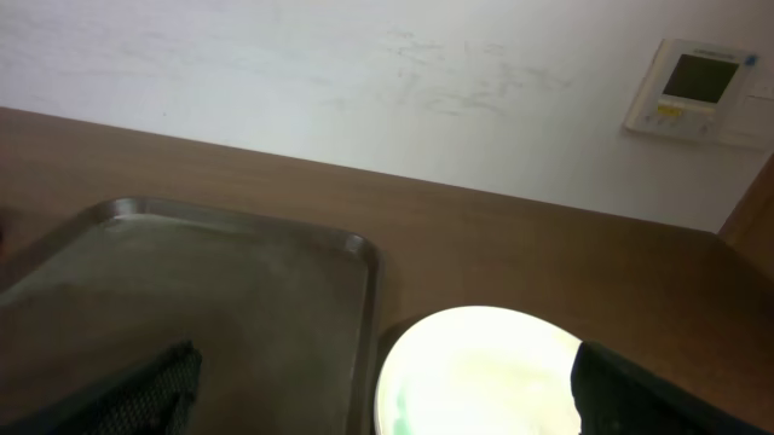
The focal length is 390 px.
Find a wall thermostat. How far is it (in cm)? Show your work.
Pixel: (694, 86)
Opposite edges: (643, 82), (739, 100)
Size in pixels = √((739 − 643)² + (100 − 82)²) = 98 px
Real size ≈ 13.3 cm
Distance = focal length × real size ÷ size in pixels = 390 × 13.3 ÷ 98 = 52.9 cm
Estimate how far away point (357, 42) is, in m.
0.549
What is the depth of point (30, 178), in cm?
44.8
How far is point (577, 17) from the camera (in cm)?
50.9
